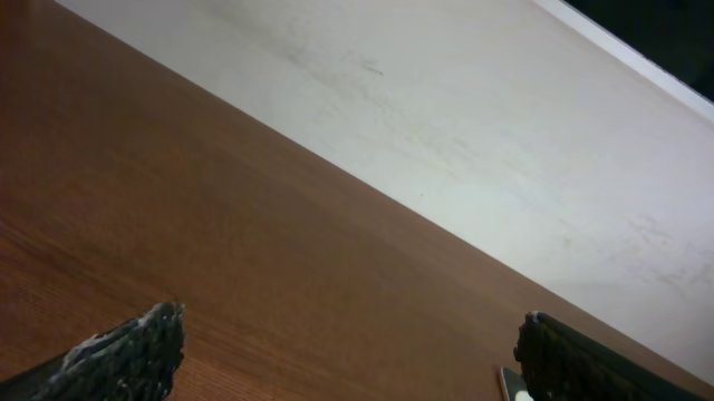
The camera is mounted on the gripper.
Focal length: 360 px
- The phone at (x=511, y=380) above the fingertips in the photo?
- Nope.
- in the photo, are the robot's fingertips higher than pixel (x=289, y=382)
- Yep.
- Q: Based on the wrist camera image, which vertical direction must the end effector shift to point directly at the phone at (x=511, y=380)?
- Down.
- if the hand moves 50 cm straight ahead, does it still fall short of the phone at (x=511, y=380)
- Nope.
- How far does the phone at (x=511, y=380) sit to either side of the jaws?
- 17.4 cm right.
